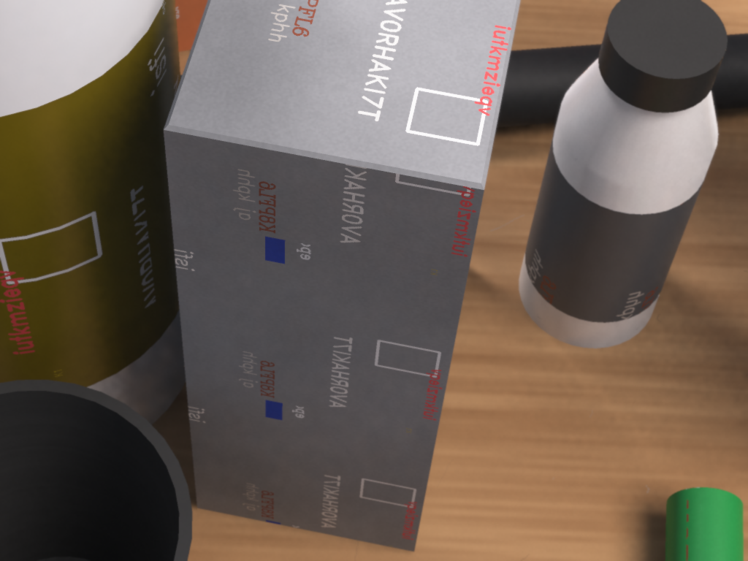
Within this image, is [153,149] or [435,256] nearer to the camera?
[435,256]

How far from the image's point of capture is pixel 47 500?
0.406 metres

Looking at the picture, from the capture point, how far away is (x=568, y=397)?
1.530ft

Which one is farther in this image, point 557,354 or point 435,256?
point 557,354

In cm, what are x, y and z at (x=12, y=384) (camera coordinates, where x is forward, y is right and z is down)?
(37.3, -8.6, 2.5)

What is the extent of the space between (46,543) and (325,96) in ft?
0.577

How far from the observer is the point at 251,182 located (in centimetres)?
30.6

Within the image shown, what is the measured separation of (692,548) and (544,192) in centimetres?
10.6

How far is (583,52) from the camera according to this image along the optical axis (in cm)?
50.8

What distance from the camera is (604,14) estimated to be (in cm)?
55.2

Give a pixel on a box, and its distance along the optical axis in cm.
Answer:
(328, 247), 32.0 cm

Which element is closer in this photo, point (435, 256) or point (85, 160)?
point (435, 256)

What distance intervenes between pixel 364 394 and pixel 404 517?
0.208 feet

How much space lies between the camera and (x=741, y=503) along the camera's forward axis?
1.420 feet

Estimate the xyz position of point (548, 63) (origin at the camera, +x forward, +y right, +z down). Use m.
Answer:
(0.504, 0.056, -0.070)

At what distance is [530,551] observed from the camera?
0.439 m

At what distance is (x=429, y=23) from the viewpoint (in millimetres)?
316

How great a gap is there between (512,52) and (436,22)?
19.6 cm
